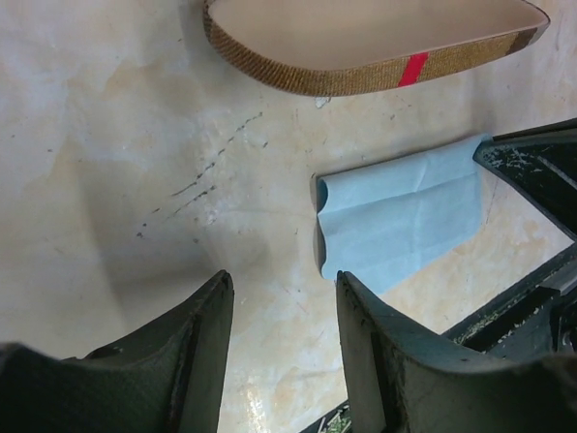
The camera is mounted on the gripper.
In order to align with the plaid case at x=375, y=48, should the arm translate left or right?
Right for the plaid case.
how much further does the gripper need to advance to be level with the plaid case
Roughly 3.8 centimetres ahead of the tips.
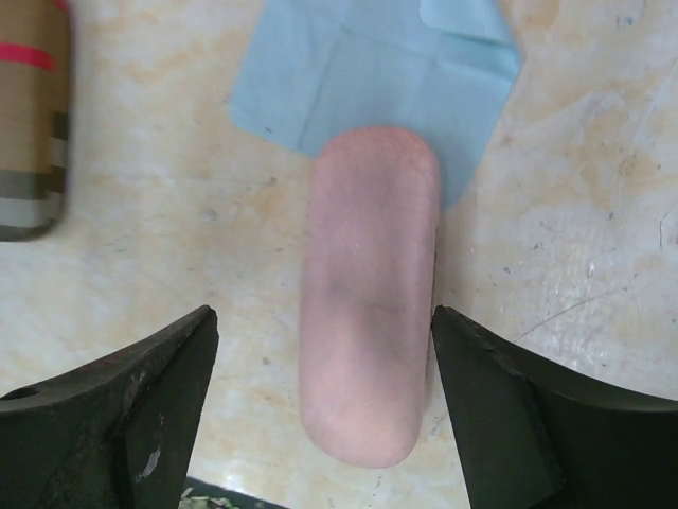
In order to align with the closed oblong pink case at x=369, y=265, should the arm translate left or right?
Right for the closed oblong pink case.
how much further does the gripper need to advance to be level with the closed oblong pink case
Roughly 3.5 centimetres ahead of the tips.
